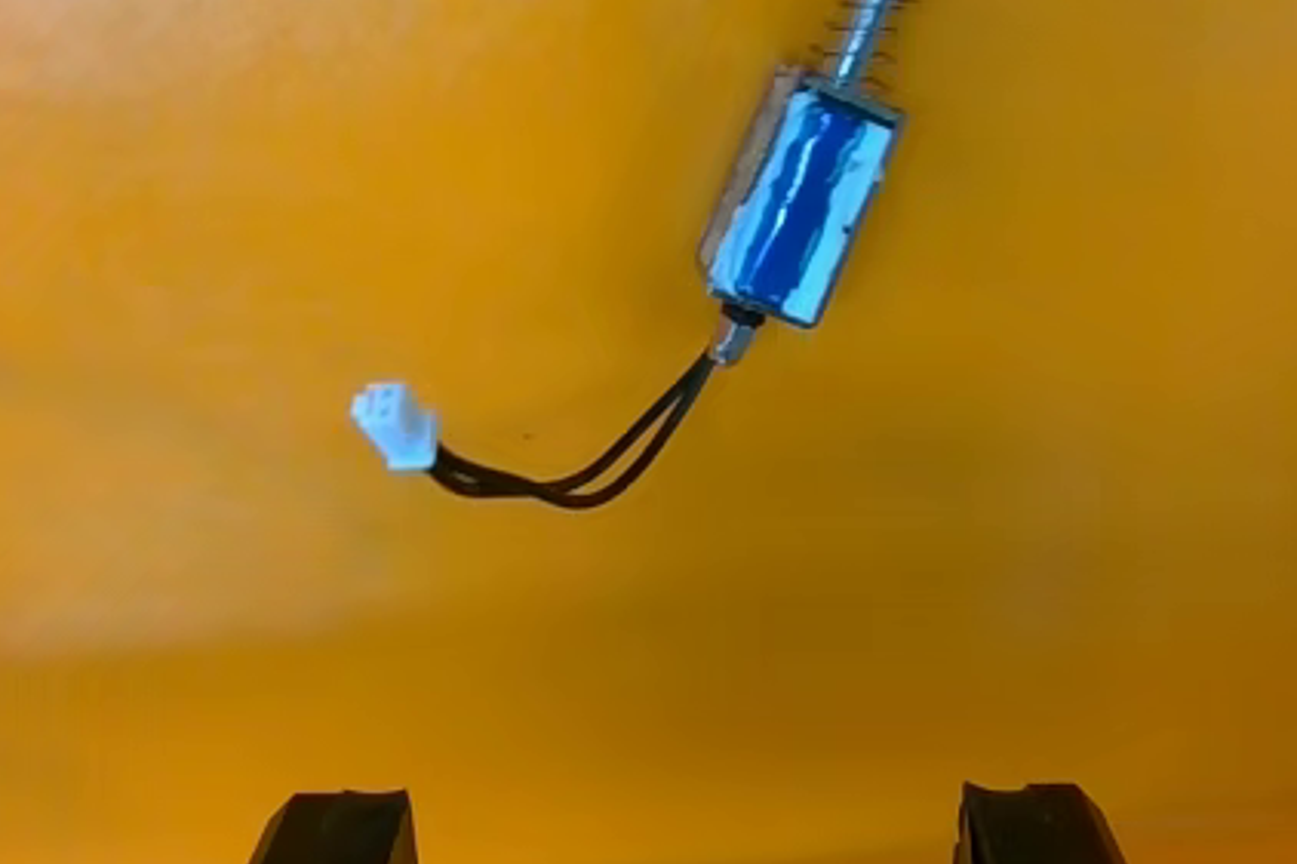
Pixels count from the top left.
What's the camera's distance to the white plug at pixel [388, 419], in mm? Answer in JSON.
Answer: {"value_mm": 164}
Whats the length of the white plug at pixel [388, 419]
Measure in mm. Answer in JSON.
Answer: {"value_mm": 14}
